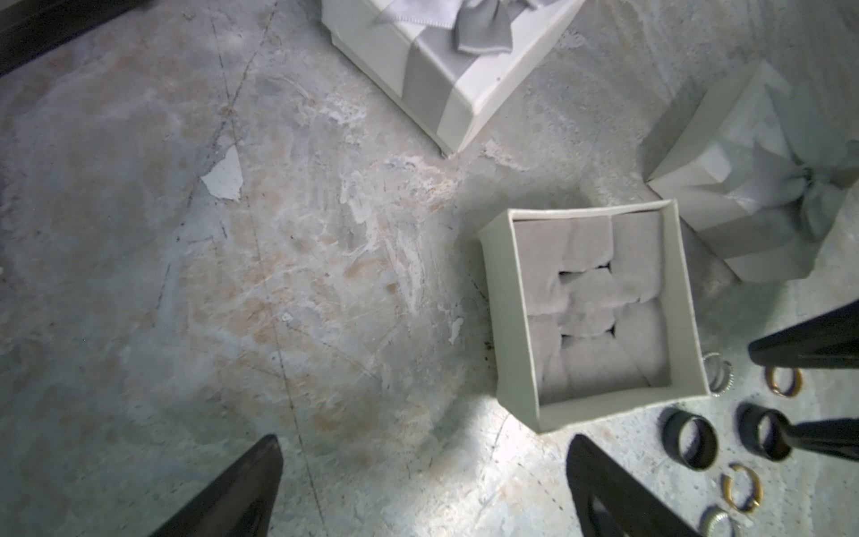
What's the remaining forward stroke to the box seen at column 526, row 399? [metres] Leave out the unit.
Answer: 0.013
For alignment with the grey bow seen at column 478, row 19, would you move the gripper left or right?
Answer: right
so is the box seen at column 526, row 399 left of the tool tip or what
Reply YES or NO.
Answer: NO
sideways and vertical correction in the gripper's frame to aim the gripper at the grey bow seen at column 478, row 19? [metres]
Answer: 0.019 right and 0.114 up
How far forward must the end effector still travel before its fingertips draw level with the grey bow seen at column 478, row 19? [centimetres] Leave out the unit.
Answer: 6.6
